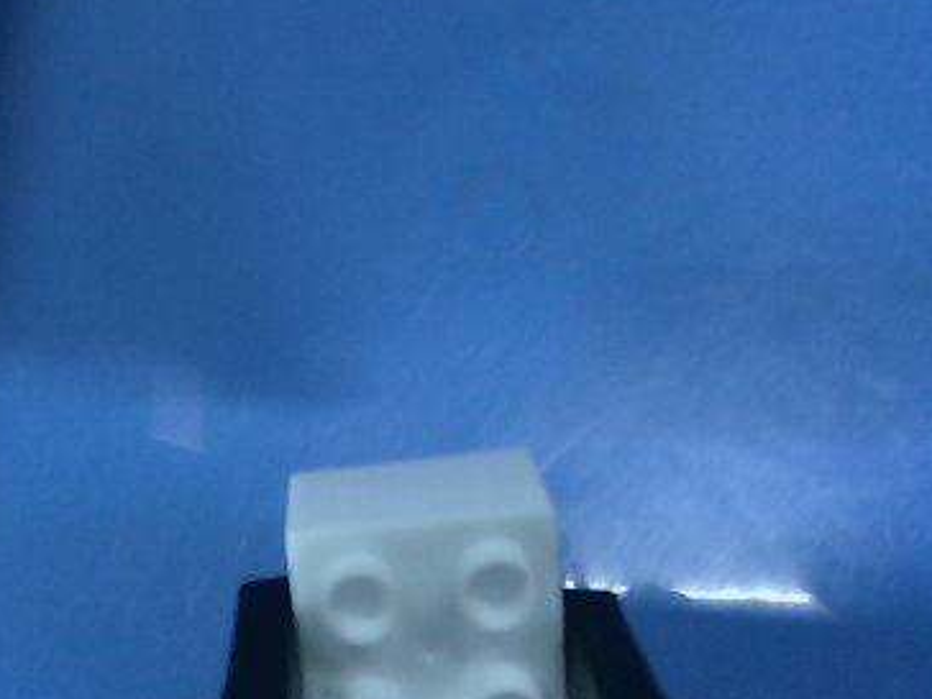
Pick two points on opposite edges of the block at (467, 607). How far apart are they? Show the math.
Real size: about 3.2 cm
Endpoints: (299, 626), (559, 598)
Size in pixels = sqrt((559 - 299)^2 + (626 - 598)^2) = 262 px
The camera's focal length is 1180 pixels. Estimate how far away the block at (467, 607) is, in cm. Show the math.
Depth = focal length * real size / size in pixels = 1180 * 3.2 / 262 = 14.4 cm
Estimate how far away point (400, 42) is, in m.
0.223
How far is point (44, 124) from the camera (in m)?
0.222
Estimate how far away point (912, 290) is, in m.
0.227
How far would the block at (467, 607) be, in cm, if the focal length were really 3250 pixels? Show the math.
Depth = focal length * real size / size in pixels = 3250 * 3.2 / 262 = 39.7 cm
